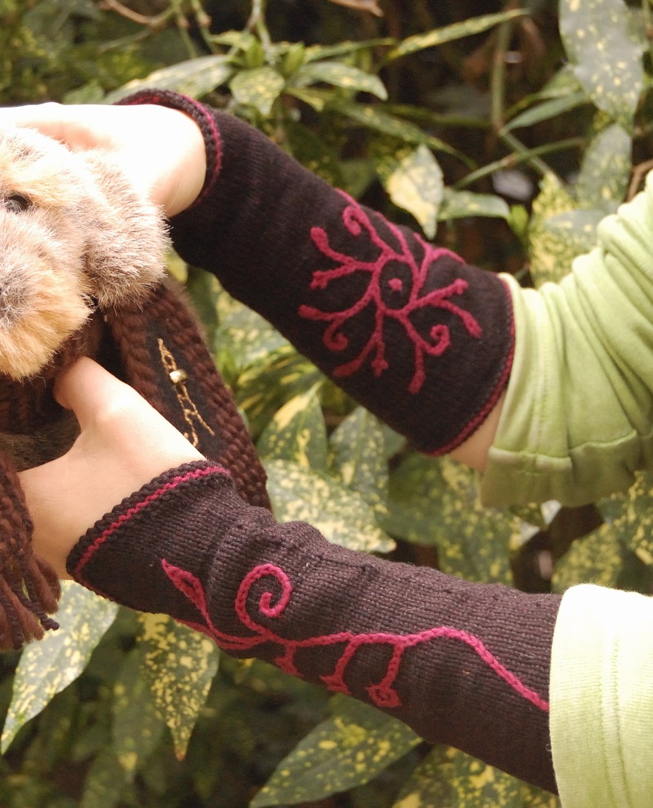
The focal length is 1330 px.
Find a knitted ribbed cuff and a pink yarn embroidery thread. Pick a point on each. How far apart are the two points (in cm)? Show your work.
Knitted ribbed cuff: at (334, 615), depth ≈ 55.5 cm
Pink yarn embroidery thread: at (342, 637), depth ≈ 55.5 cm
Gap in the image plane ≈ 0.9 cm
Depth gap = 55.5 - 55.5 = 0.0 cm
Straight-line distance = √(gap in the image plane² + depth gap²) = √(0.9² + 0.0²) = 0.9 cm
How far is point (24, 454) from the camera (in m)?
0.58
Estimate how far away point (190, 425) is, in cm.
60.6
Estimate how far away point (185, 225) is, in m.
0.67
